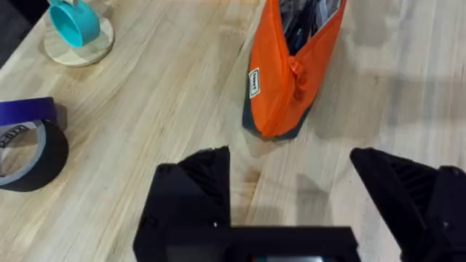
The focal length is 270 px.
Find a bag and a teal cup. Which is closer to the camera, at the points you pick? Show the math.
Bag: at (285, 78), depth ~ 28.9 cm
Teal cup: at (75, 19), depth ~ 31.9 cm
Comparison: 28.9 < 31.9
Closer to the camera: bag
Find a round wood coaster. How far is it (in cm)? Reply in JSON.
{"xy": [71, 57], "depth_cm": 38.8}
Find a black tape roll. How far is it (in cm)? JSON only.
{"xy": [41, 170], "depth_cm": 30.8}
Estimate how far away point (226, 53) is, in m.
0.407
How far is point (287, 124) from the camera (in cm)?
32.4
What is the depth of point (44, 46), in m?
0.401
